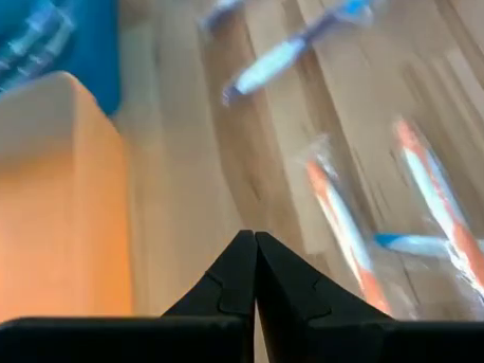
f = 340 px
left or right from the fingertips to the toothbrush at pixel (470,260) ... right
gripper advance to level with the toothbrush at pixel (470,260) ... 6 centimetres
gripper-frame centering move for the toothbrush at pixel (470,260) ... right by 12 centimetres; down by 4 centimetres
